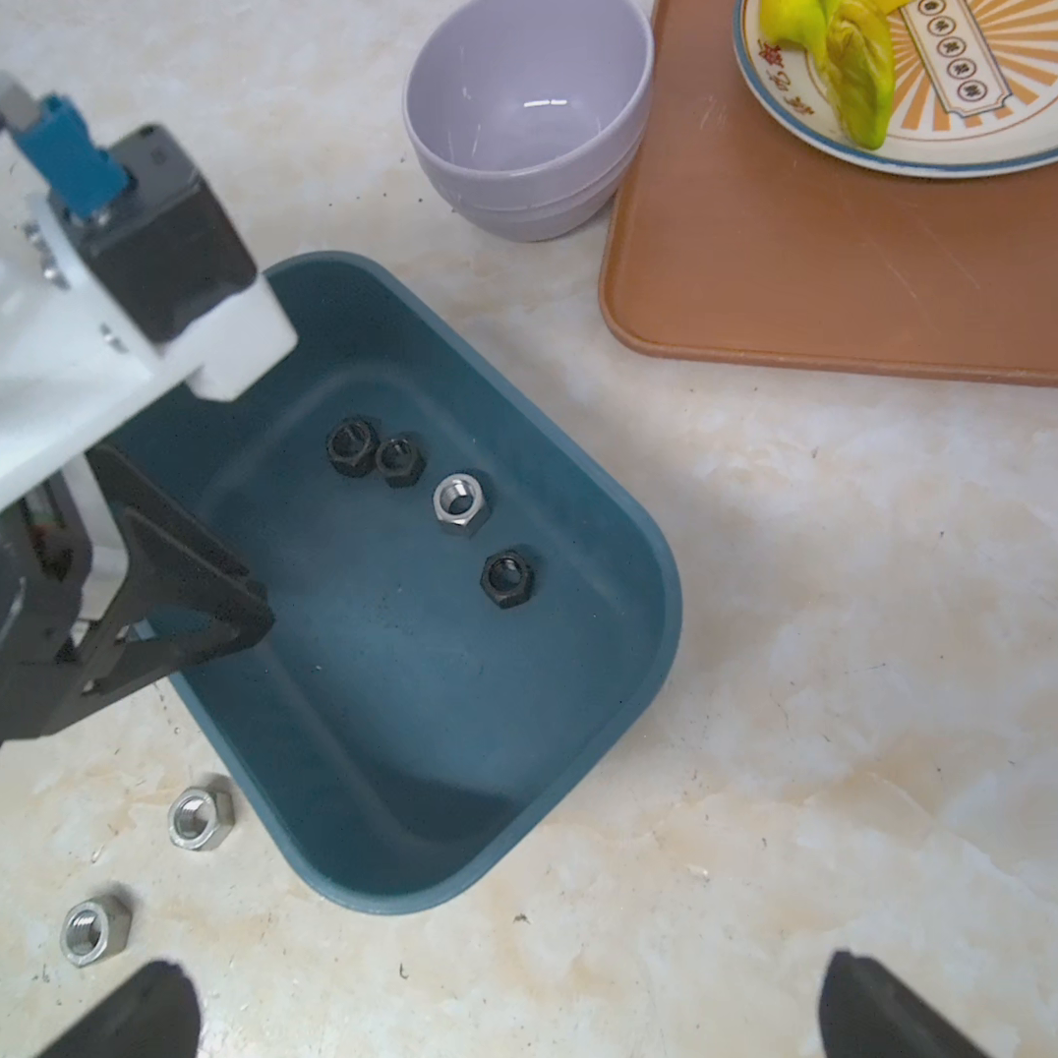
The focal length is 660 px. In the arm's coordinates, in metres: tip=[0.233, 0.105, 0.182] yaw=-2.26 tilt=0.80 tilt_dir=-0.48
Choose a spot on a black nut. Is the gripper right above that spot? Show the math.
Black nut: pixel (507, 578)
Where the gripper would land: (605, 884)
Gap right in the image ~ -0.039 m
Gap up in the image ~ 0.116 m
Image right, in the arm's axes = (cos(yaw), sin(yaw)) = (cos(-2.26), sin(-2.26)) = (-0.636, -0.772)
Image up, in the arm's axes = (-sin(yaw), cos(yaw)) = (0.772, -0.636)
Move = gap right * image right + gap up * image up = -0.039 * (-0.636, -0.772) + 0.116 * (0.772, -0.636) = (0.114, -0.044) m
Goal = tip + move = (0.233, 0.105) + (0.114, -0.044) = (0.347, 0.061) m
Length of the move = sqrt(0.114**2 + (-0.044)**2) = 0.122 m
Lined up (within 0.02 m)? 0.122 >= 0.02, so no
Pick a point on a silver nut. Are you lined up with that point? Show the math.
Silver nut: pixel (94, 931)
Where the gripper would land: (605, 884)
Gap right in the image ~ -0.223 m
Gap up in the image ~ -0.023 m
Image right, in the arm's axes = (cos(yaw), sin(yaw)) = (cos(-2.26), sin(-2.26)) = (-0.636, -0.772)
Image up, in the arm's axes = (-sin(yaw), cos(yaw)) = (0.772, -0.636)
Move = gap right * image right + gap up * image up = -0.223 * (-0.636, -0.772) + (-0.023) * (0.772, -0.636) = (0.124, 0.187) m
Goal = tip + move = (0.233, 0.105) + (0.124, 0.187) = (0.357, 0.292) m
Length of the move = sqrt(0.124**2 + 0.187**2) = 0.224 m
Lined up (within 0.02 m)? 0.224 >= 0.02, so no
